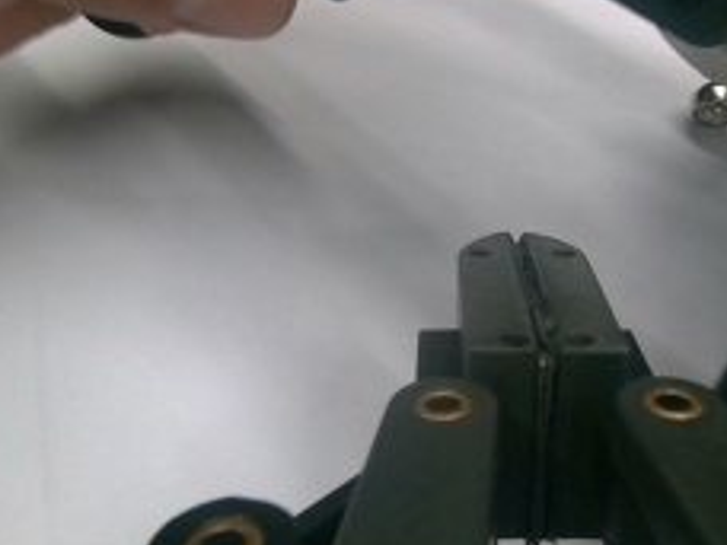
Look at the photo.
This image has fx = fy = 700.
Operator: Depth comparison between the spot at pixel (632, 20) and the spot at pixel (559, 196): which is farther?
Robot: the spot at pixel (632, 20)
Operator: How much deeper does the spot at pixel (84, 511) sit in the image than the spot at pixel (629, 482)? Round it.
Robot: 7cm
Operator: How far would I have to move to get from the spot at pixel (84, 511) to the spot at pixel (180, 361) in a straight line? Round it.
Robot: 3cm
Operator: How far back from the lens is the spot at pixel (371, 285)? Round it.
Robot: 15cm
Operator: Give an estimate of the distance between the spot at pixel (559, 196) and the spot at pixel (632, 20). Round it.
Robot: 7cm
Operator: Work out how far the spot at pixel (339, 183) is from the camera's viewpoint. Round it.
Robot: 17cm
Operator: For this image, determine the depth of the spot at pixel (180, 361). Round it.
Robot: 15cm
